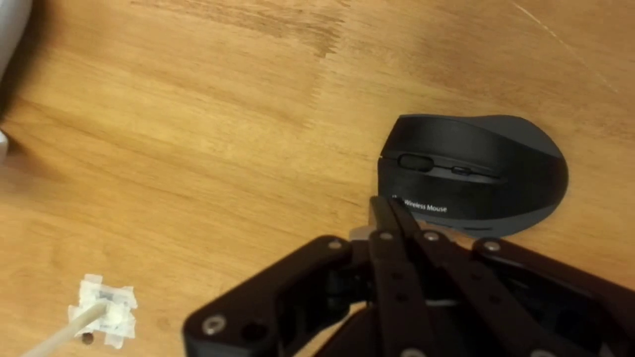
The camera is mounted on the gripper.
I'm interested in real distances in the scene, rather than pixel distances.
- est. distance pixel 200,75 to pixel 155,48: 3.5cm
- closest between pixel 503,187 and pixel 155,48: Pixel 503,187
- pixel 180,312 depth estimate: 24.3cm
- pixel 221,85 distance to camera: 23.2cm
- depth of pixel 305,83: 22.7cm
